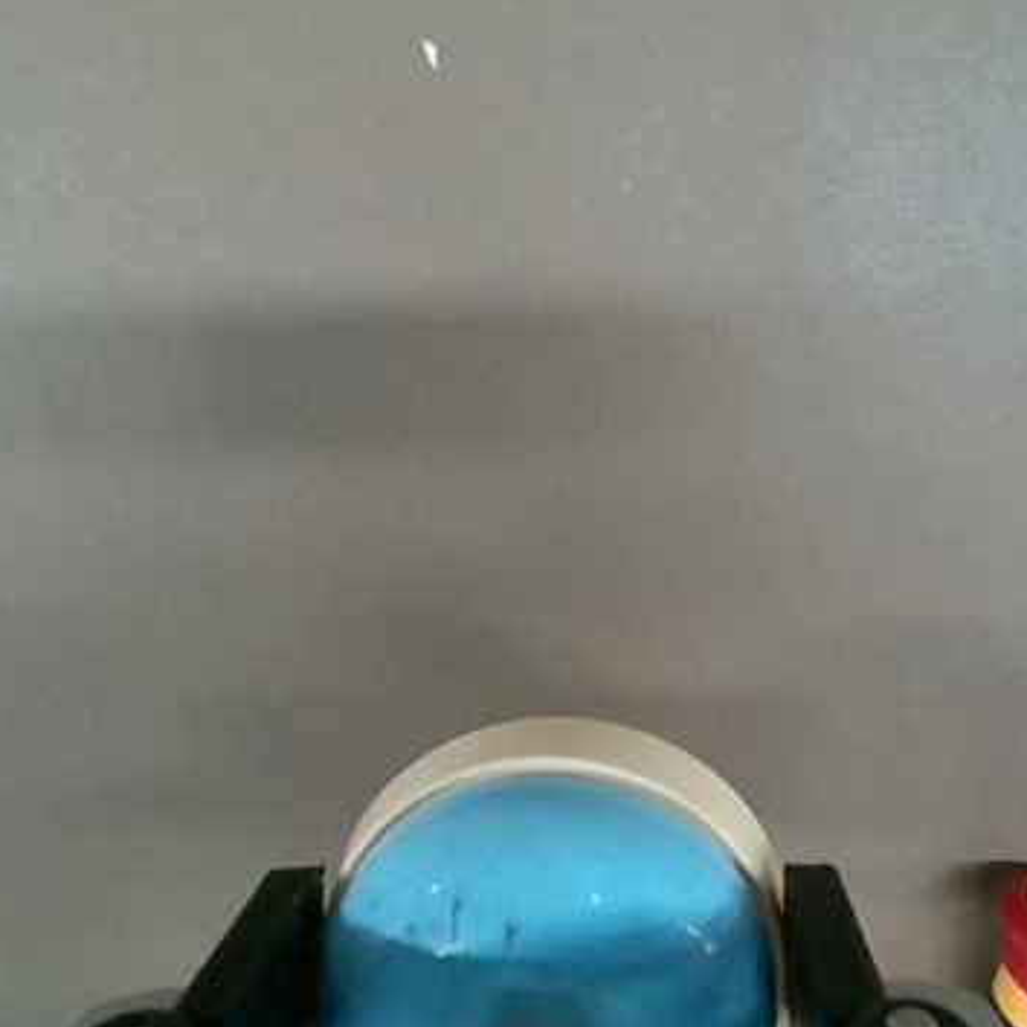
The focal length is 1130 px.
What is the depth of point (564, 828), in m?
0.13
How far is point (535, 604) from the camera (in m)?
0.23
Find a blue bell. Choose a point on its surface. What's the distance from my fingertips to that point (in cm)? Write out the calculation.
Where the fingertips would meet: at (551, 912), depth: about 16.4 cm
Blue bell: at (552, 967), depth: about 12.3 cm
Ahead = object depth - fingertip depth = 12.3 - 16.4 = -4.1 cm
Right of the fingertips: about 0.3 cm
Down from the fingertips: about -0.9 cm
Total distance = sqrt(ahead^2 + right^2 + down^2) = sqrt((-4.1)^2 + 0.3^2 + (-0.9)^2) = 4.2 cm
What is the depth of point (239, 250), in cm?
22.6
